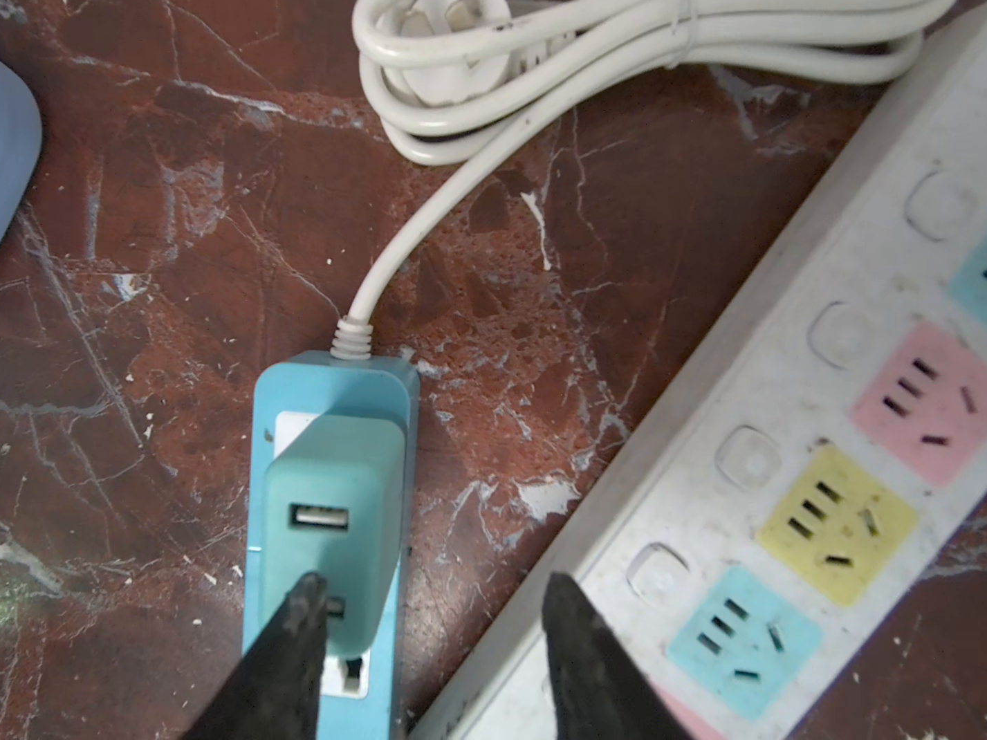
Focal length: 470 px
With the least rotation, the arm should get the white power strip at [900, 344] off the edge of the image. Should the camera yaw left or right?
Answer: left
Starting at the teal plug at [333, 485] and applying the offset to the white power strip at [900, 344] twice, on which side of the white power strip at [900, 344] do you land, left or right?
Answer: right
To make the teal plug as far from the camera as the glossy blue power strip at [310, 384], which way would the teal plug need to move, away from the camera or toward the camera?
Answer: away from the camera
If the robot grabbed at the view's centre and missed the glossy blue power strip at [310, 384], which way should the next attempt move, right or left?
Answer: left
